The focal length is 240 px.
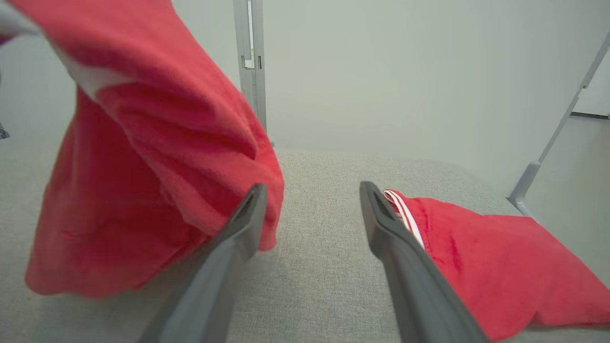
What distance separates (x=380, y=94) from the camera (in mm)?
715

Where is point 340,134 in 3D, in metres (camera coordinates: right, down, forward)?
(0.125, -0.126, 0.791)

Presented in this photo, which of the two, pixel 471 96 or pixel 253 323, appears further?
pixel 471 96

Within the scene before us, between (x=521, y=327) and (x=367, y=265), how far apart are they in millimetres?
128

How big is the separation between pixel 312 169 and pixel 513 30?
2.315ft

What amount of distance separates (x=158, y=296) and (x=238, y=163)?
15.4 centimetres

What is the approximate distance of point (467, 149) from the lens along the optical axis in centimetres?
78.4

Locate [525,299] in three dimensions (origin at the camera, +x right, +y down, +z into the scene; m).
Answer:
(0.188, 0.109, 0.187)

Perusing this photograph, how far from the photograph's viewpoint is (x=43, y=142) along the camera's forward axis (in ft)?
1.48

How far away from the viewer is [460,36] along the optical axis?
2.036 ft

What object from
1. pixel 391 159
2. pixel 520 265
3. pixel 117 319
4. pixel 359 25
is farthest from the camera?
pixel 359 25

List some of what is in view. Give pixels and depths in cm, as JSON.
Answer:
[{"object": "metal frame post", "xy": [249, 62], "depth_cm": 68.9}]

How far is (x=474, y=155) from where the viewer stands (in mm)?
793

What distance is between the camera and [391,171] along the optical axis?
1.345 ft

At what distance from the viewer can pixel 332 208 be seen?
0.31 meters

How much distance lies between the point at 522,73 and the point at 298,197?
2.615 ft

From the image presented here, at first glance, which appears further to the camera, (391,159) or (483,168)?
(483,168)

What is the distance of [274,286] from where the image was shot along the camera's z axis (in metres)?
0.21
